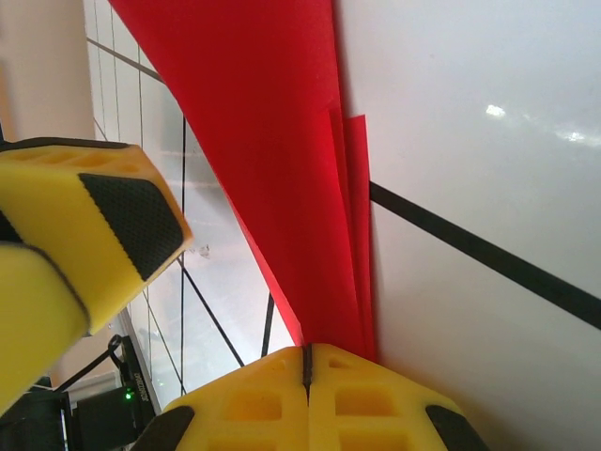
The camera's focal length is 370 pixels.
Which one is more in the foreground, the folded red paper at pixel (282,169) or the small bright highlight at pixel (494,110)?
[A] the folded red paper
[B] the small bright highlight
B
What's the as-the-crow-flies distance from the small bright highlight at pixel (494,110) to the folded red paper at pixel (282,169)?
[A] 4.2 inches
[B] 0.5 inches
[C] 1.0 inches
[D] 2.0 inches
D
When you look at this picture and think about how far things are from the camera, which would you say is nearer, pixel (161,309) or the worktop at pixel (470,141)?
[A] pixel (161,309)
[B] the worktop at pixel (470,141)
B
